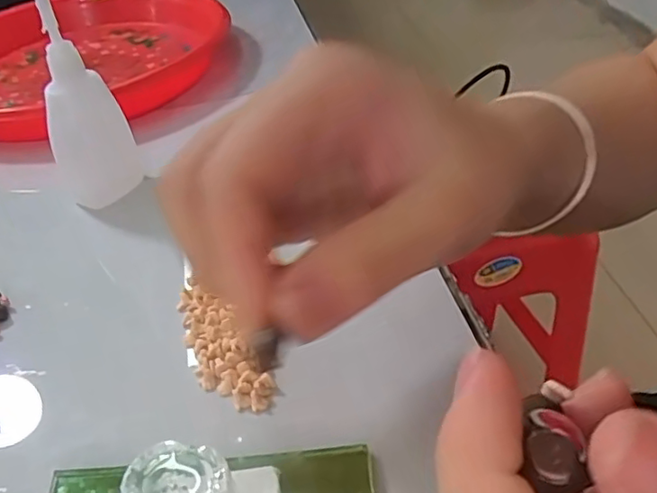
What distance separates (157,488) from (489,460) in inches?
3.47

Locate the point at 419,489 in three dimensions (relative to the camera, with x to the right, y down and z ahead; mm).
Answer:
(29, 78, 191)

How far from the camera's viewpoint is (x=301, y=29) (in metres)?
0.490

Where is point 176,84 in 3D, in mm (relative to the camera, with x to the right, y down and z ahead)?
(-103, -107, 413)

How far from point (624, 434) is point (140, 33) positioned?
1.729 feet

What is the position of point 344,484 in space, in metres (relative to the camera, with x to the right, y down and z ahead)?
(0.005, 0.074, 0.184)

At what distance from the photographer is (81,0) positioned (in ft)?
1.799

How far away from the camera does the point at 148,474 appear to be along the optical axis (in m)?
0.148

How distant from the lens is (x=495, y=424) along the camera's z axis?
10.2 cm

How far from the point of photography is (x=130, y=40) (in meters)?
0.518

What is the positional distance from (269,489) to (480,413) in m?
0.100

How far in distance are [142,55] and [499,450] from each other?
0.466 metres

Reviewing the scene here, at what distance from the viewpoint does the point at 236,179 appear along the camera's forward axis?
0.478 feet

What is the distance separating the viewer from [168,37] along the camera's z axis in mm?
519

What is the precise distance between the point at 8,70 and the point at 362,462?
1.484 feet

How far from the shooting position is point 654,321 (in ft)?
4.444

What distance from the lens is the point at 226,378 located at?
222 mm

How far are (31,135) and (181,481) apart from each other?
1.052 ft
